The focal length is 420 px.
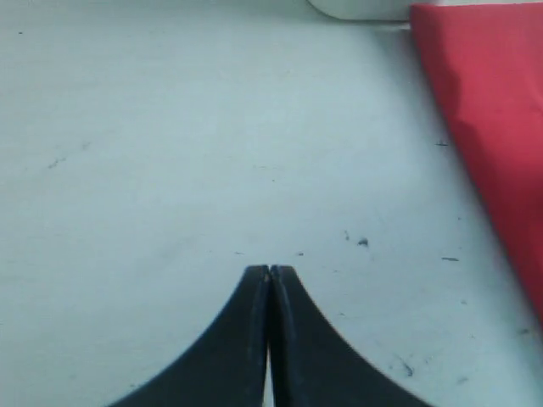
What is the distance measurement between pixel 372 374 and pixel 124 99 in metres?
0.322

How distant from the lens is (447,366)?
0.280 m

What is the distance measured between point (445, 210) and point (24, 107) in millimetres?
339

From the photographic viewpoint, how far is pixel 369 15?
0.407 m

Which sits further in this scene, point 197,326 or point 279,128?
point 279,128

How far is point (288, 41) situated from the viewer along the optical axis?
39.9cm

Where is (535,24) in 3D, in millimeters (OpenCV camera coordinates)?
(270, -163, 428)

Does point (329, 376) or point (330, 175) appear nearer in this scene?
point (329, 376)

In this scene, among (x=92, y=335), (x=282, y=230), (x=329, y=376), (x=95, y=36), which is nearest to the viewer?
(x=329, y=376)

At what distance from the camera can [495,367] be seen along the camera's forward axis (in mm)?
284

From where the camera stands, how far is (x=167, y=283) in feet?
0.917

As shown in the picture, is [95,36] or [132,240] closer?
[132,240]

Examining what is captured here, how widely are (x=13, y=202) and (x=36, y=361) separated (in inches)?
4.30

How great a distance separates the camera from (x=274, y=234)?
306 mm

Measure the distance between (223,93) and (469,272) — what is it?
0.792 feet

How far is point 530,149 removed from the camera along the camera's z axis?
0.352 meters

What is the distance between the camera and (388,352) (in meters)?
0.279

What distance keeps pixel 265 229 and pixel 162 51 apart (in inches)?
7.40

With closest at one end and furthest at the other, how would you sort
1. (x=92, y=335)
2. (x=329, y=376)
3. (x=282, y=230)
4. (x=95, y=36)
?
(x=329, y=376)
(x=92, y=335)
(x=282, y=230)
(x=95, y=36)

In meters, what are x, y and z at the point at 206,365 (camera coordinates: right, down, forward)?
(-0.010, 0.030, 0.069)

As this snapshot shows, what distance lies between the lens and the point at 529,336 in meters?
0.298

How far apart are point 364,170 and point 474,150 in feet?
0.317

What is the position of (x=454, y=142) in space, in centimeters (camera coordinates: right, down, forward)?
(16.1, -3.7, 36.8)
